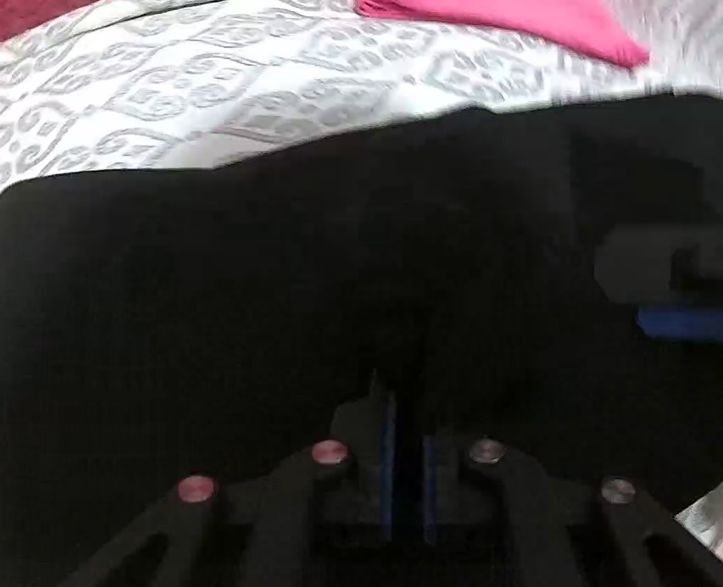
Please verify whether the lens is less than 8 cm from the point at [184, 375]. no
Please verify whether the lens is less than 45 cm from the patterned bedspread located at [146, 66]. yes
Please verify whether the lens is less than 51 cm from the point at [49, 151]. yes
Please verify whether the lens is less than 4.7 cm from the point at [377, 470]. no
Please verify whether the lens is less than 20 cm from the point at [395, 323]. yes
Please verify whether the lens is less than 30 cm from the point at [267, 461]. yes
